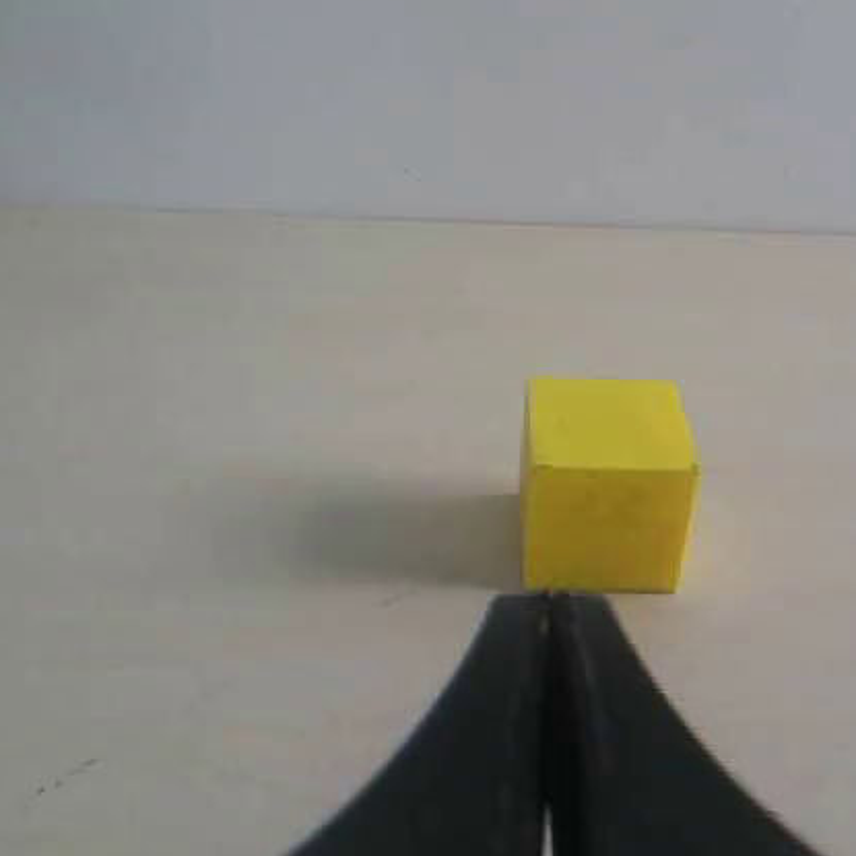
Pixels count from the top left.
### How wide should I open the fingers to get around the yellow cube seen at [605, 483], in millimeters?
64 mm

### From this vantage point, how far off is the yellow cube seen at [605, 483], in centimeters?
35.6 cm

